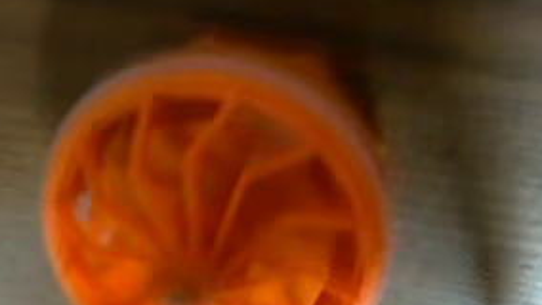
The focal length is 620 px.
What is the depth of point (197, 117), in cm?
8.6
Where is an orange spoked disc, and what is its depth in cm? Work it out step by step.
Location: (216, 203)
Opposite edges: (44, 214), (386, 214)
Size in the image = 386 - 44 = 342 px
Physical size ≈ 5.1 cm
Depth = focal length × physical size / size in the image = 620 × 5.1 / 342 = 9.2 cm
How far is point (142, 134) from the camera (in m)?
0.088
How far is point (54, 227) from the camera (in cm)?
9.6
